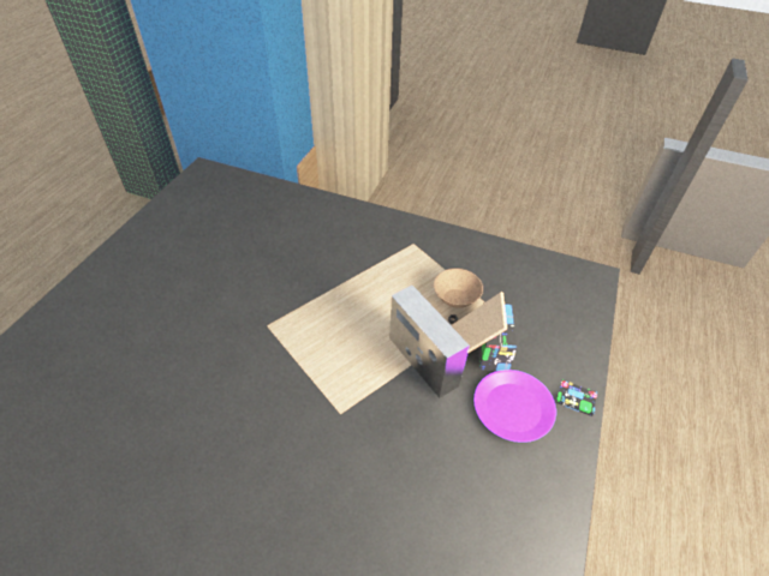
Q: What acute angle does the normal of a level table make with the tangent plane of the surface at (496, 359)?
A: 0 deg.
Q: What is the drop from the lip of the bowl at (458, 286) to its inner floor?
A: 3.9 centimetres.
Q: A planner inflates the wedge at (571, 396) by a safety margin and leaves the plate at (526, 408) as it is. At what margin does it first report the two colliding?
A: 1.0 centimetres.
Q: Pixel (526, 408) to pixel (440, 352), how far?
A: 21.8 centimetres.
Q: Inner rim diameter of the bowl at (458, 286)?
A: 10.4 centimetres.
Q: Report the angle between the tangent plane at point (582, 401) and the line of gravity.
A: 79 deg.
